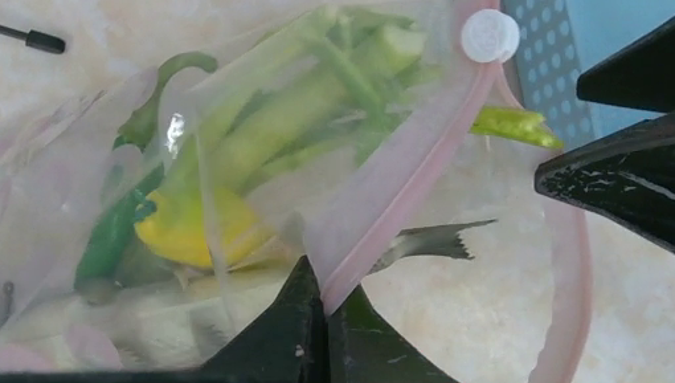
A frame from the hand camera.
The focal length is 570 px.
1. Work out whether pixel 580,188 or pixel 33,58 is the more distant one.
Pixel 33,58
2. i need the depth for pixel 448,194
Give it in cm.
39.9 centimeters
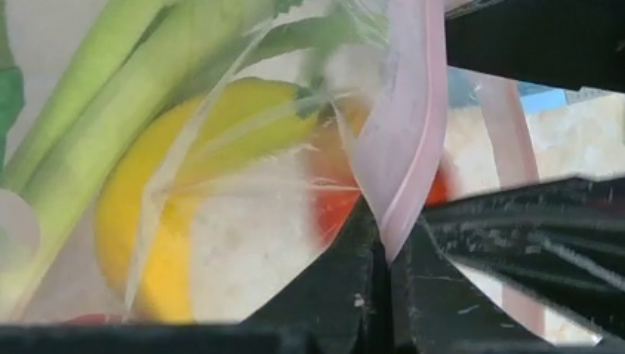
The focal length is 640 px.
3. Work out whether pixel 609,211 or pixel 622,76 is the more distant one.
Pixel 622,76
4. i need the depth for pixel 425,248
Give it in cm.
11.3 centimeters
